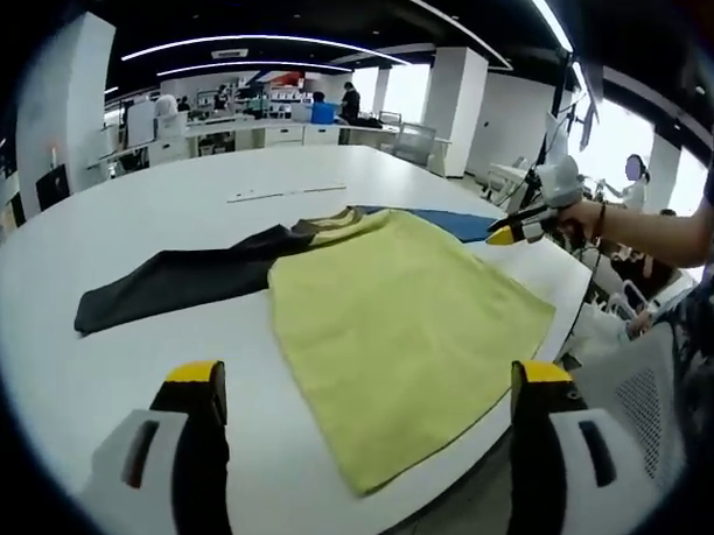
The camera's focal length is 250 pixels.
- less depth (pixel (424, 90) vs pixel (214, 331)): pixel (214, 331)
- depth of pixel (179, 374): 75 mm
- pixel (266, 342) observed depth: 223 mm
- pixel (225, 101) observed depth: 4081 mm
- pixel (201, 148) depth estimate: 3554 mm
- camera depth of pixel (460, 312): 285 mm
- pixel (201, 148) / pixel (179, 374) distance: 5042 mm
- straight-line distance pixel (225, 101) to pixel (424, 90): 4524 mm
